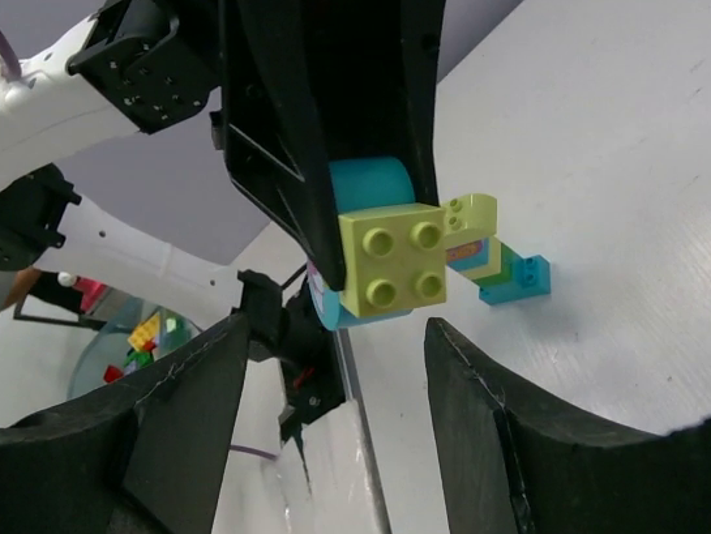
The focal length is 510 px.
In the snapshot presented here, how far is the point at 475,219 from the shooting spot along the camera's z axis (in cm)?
37.9

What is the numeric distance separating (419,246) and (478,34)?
663 millimetres

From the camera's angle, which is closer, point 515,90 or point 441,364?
point 441,364

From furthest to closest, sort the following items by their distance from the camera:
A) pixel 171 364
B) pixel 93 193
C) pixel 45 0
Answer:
1. pixel 93 193
2. pixel 45 0
3. pixel 171 364

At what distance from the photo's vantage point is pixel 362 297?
0.159 metres

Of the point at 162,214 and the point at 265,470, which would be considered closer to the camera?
the point at 265,470

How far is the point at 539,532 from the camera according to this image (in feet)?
0.204

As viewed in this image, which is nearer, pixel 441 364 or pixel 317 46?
pixel 441 364

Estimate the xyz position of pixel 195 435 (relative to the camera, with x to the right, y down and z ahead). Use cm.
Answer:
(-3.2, 3.3, 10.2)

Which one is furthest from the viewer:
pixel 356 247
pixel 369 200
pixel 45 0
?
pixel 45 0

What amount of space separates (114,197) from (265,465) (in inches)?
18.47

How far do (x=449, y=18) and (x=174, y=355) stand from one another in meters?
0.710

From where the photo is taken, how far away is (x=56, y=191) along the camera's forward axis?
445mm

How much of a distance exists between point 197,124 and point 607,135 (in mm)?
536

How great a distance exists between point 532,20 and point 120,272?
551 millimetres

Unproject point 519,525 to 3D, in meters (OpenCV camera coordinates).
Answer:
(0.020, 0.032, 0.064)

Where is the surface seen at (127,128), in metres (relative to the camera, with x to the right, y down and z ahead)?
(-0.140, -0.085, 0.312)

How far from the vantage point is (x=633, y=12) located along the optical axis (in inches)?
20.06

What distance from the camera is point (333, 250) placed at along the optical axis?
0.541ft

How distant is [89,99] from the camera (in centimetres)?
29.3

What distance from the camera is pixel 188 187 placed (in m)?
0.814

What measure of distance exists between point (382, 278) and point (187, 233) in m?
0.786

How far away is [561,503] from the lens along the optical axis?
0.178ft
